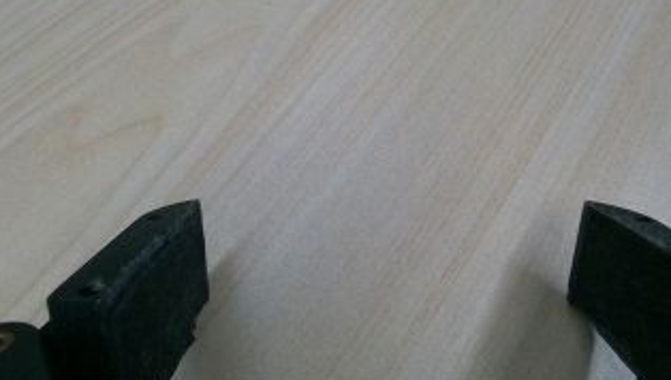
Question: If I'm looking through this camera, how far away is the point at [622, 261] in meters? A rough figure will do.
Answer: 0.08

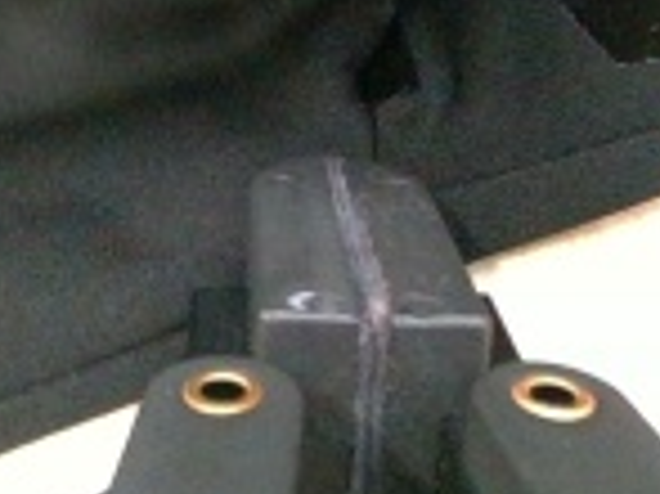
Question: If I'm looking through this camera, how far away is the point at [101, 303] in meters? A rough figure will do.
Answer: 0.11

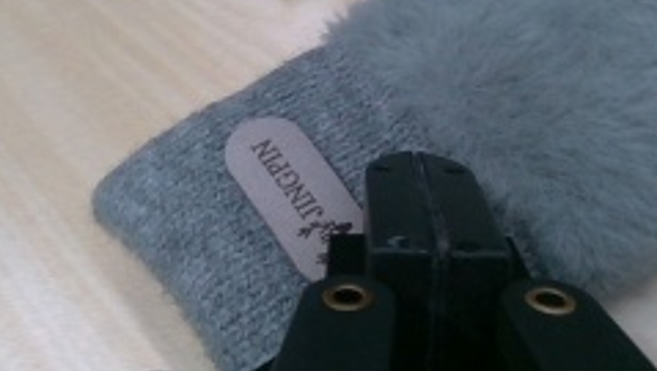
Question: If I'm looking through this camera, how far away is the point at [320, 204] in meters? A rough figure will do.
Answer: 0.12

